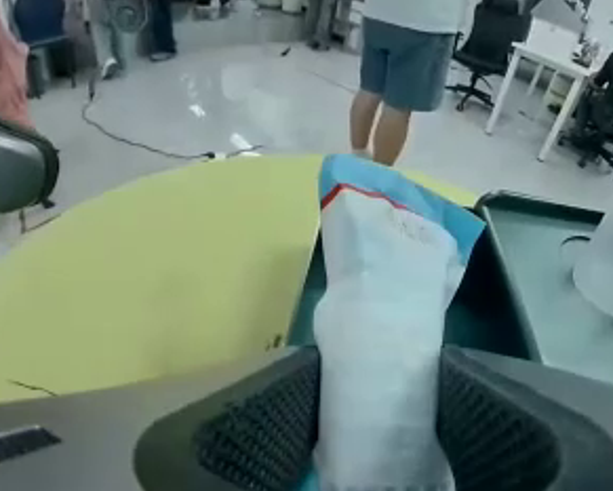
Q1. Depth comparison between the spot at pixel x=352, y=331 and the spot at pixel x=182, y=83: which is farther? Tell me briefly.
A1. It's the spot at pixel x=182, y=83.

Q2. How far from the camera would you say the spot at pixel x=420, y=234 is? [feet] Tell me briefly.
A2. It's roughly 0.4 ft from the lens.

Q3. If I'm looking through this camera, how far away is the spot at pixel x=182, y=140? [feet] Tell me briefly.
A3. Its depth is about 6.4 ft.

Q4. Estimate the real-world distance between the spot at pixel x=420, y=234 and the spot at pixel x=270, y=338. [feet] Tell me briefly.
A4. I get 0.5 ft.

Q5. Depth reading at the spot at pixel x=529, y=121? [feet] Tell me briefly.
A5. Looks like 8.8 ft.

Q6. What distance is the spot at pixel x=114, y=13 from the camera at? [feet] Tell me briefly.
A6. Approximately 7.8 ft.

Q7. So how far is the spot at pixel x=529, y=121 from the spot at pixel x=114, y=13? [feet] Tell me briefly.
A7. Around 14.2 ft, point to point.

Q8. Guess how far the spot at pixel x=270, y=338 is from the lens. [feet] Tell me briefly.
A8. Somewhere near 0.7 ft.

